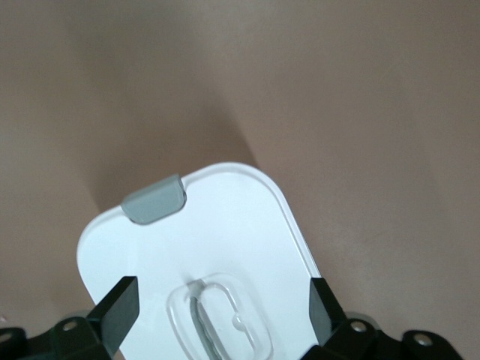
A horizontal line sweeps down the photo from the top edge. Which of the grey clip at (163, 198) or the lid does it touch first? The grey clip
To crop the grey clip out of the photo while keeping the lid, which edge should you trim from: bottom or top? Top
